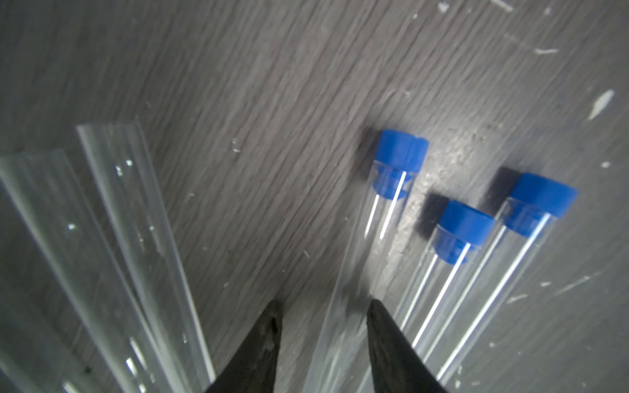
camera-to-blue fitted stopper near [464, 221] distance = 3 inches
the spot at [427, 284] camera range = 4 inches
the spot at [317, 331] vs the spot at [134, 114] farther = the spot at [317, 331]
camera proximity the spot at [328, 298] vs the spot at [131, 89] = the spot at [131, 89]
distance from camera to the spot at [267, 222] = 3 inches
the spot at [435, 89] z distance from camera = 3 inches
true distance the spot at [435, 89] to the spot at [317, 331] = 4 inches
